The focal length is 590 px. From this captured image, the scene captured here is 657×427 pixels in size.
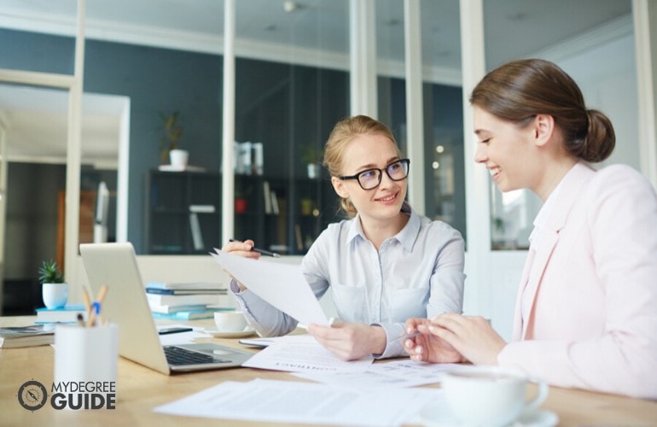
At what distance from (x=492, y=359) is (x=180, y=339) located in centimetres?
82

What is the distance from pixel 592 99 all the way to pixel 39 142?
3.99 m

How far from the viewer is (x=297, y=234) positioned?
14.5 feet

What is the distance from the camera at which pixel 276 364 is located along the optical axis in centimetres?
111

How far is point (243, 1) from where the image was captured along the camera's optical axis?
4.43 meters

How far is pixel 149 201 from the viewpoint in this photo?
4191 mm

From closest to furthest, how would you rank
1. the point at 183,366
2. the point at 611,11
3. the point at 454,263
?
1. the point at 183,366
2. the point at 454,263
3. the point at 611,11

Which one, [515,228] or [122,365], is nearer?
[122,365]

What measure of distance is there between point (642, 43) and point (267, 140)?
2.51 meters

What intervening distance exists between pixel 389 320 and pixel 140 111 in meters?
3.20

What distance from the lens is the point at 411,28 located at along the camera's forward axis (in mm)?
4000

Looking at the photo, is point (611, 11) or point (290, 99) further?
point (290, 99)

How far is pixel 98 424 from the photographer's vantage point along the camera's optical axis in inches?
29.0

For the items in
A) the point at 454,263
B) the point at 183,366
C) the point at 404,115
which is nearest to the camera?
the point at 183,366

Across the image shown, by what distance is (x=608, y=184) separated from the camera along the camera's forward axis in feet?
3.44

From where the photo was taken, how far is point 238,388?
0.91m

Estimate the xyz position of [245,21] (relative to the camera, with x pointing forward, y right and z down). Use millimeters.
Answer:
(4469, -632, -1455)

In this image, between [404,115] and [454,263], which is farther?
[404,115]

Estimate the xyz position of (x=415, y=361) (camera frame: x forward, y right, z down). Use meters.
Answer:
(1.18, 0.17, 0.30)

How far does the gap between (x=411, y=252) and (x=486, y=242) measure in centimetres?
174

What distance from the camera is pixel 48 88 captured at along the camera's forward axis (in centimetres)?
395

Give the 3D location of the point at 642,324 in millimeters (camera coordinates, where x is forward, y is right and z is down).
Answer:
(893, 477, 169)

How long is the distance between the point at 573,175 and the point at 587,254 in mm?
201
